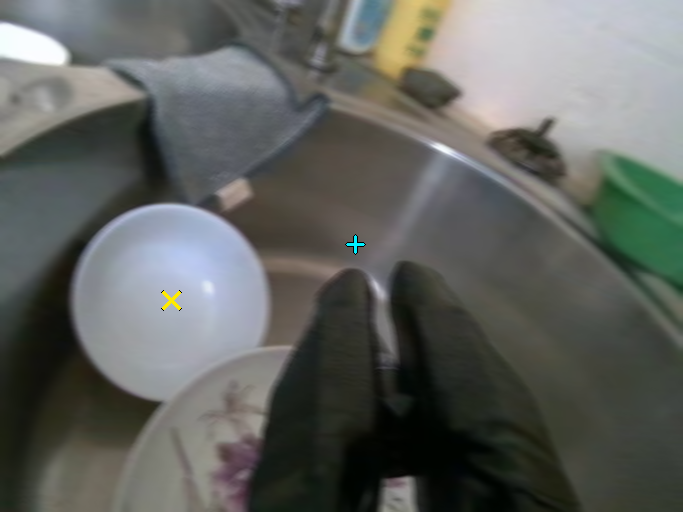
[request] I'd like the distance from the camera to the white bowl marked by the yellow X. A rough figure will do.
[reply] 30 centimeters
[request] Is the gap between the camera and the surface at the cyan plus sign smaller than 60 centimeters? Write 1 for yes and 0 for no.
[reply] 1
